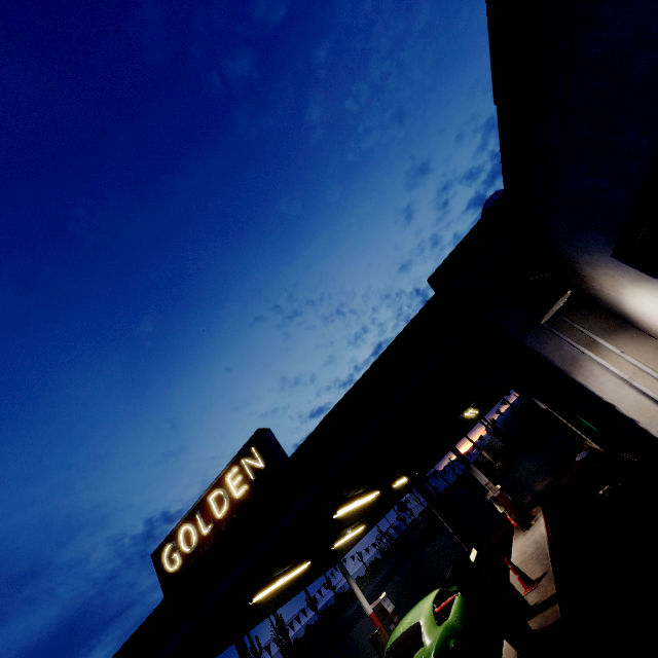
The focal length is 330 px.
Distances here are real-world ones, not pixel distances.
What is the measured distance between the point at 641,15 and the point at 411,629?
32.4 ft

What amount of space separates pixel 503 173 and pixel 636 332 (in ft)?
8.90

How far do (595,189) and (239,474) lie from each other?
930 centimetres

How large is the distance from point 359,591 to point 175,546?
904 centimetres

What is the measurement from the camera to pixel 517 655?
5.81 m

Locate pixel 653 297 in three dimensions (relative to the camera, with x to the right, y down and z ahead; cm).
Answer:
(314, -30, 319)

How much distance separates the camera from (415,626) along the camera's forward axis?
7223mm

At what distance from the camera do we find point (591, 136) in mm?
2156

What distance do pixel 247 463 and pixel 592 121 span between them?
30.4ft

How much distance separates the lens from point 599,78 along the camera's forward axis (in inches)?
71.4

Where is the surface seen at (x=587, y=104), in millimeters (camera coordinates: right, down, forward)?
(1564, -1359, 1990)

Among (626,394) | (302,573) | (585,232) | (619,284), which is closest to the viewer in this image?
(585,232)

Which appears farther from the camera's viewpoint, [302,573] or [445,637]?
[302,573]

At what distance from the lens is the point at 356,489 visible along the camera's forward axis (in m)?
9.09

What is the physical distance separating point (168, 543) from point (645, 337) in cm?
1195

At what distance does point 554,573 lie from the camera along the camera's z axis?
7.54 metres

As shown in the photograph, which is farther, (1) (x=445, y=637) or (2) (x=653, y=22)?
(1) (x=445, y=637)

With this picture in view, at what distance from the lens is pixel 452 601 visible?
812 cm

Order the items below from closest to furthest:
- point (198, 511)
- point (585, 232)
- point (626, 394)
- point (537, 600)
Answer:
point (585, 232) → point (626, 394) → point (537, 600) → point (198, 511)

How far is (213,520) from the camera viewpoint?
355 inches

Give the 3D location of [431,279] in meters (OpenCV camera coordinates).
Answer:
(1.64, -0.80, 5.29)

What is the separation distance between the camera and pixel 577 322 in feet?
14.0
